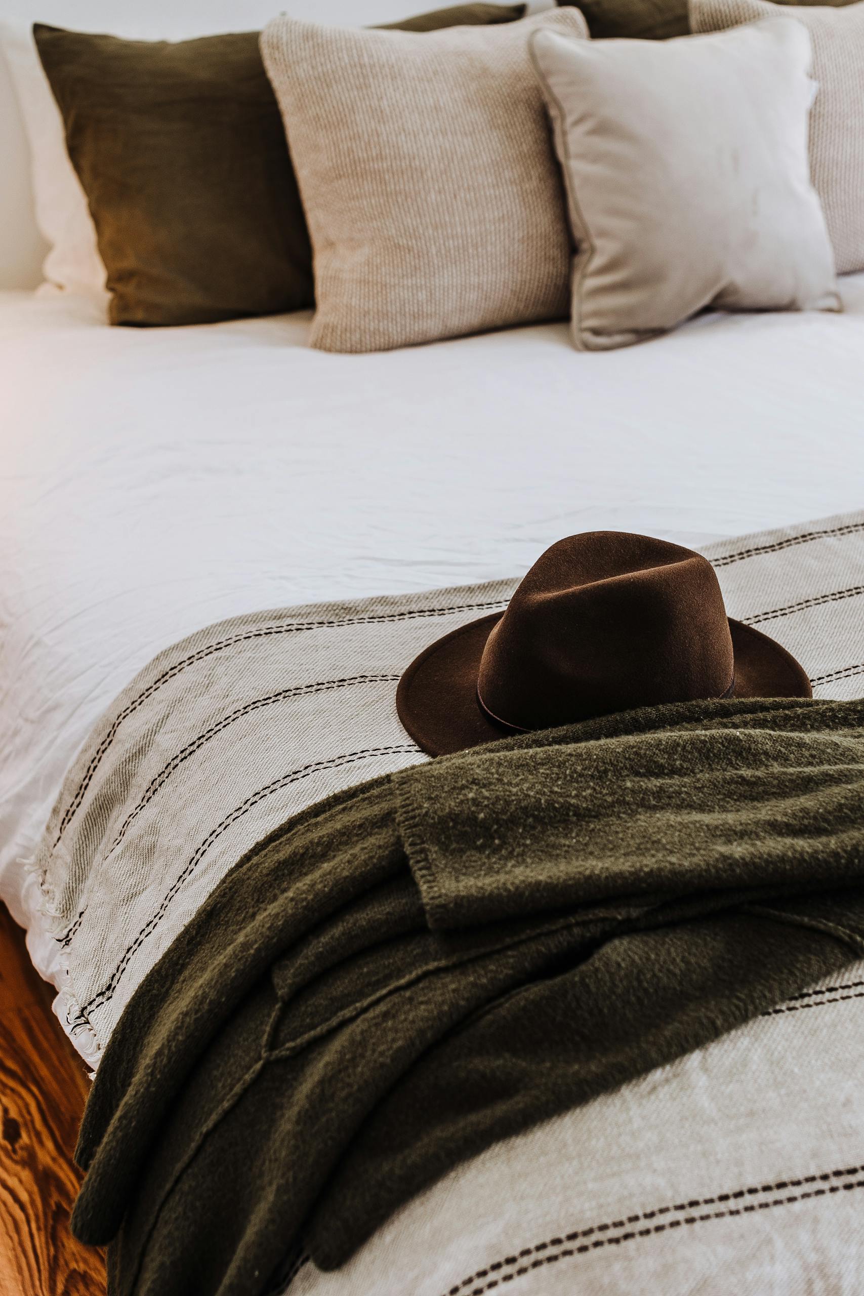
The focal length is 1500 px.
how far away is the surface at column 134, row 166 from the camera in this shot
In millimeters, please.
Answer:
2139
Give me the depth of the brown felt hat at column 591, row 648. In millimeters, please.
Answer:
1250
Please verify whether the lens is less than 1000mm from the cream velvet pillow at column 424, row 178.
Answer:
No.
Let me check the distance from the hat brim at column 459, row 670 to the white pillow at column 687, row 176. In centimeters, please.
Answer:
102.2
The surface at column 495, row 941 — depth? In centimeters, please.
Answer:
109.7
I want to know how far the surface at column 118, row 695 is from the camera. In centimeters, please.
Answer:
141.6
